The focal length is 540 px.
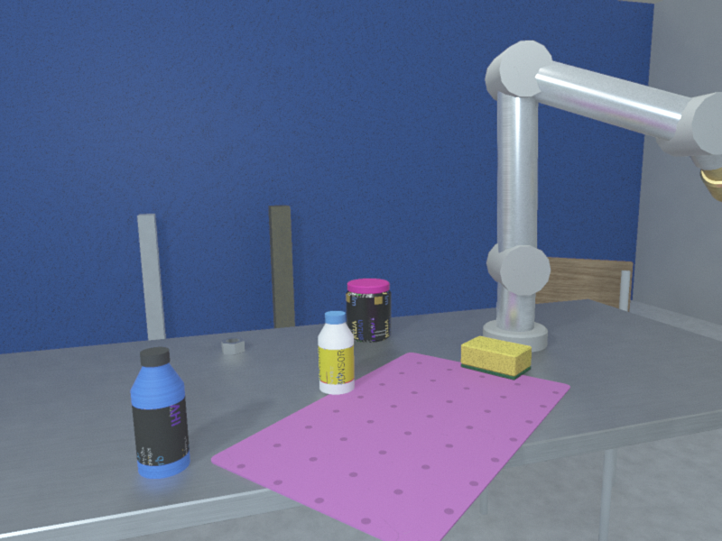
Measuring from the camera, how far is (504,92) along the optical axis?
91.1 centimetres

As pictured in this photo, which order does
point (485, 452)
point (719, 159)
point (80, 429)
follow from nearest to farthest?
point (485, 452), point (80, 429), point (719, 159)

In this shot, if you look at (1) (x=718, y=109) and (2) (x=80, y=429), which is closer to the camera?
(2) (x=80, y=429)

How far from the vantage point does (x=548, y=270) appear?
3.091ft

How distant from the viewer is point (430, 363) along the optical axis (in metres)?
0.915

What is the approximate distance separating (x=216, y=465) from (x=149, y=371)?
0.133m

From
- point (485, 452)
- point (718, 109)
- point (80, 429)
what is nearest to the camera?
point (485, 452)

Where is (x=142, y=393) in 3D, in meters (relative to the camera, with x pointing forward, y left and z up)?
(0.570, 0.230, -0.130)

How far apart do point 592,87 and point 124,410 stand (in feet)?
2.785

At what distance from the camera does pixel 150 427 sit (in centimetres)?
57.4

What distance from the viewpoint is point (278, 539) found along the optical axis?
1764 millimetres

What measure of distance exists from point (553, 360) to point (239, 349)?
21.87 inches

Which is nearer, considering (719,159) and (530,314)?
(719,159)

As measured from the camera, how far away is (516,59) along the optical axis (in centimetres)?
87.9

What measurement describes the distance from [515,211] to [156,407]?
656 millimetres

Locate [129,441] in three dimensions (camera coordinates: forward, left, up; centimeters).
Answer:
(66.8, 28.6, -21.1)

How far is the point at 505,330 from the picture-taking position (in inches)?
38.78

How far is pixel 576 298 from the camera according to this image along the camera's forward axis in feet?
6.520

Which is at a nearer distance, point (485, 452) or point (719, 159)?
point (485, 452)

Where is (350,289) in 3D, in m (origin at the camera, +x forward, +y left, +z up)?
(1.040, 0.020, -0.037)

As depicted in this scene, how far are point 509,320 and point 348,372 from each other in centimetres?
34.3

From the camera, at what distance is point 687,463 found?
218.0cm

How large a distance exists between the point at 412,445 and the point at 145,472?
29.9 centimetres
